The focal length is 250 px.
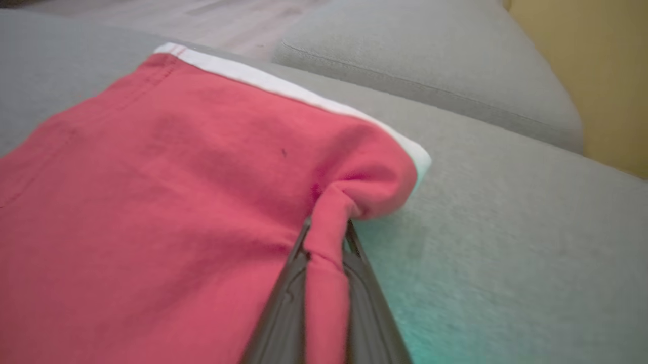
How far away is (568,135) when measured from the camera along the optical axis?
1.238 ft

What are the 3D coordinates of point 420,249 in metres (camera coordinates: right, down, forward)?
(0.050, 0.024, 0.129)

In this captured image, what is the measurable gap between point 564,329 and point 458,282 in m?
0.053

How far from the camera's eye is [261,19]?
1.435 m

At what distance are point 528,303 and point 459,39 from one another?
1.605 feet

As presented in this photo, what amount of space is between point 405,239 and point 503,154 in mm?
139

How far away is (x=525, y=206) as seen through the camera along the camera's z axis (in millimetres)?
162

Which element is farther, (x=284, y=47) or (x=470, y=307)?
(x=284, y=47)

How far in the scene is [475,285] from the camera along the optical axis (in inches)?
4.73

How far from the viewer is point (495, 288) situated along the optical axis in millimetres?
121

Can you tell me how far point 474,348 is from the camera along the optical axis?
4.04 inches

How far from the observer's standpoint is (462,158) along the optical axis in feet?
0.616

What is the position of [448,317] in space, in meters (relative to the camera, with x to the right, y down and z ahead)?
(0.055, 0.051, 0.109)

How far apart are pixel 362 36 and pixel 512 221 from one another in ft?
1.298

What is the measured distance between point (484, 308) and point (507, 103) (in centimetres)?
39.1

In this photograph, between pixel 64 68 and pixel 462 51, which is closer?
pixel 64 68

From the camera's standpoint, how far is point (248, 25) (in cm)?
135.0

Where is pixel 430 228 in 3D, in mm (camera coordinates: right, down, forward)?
(58, 15, 138)

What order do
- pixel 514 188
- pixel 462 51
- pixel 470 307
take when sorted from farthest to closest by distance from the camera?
pixel 462 51, pixel 514 188, pixel 470 307

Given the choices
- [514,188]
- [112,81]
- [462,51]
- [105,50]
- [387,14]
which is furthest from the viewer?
[387,14]

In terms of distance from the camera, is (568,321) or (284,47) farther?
(284,47)

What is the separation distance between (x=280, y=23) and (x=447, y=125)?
5.237 feet

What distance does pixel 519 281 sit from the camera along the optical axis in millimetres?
125
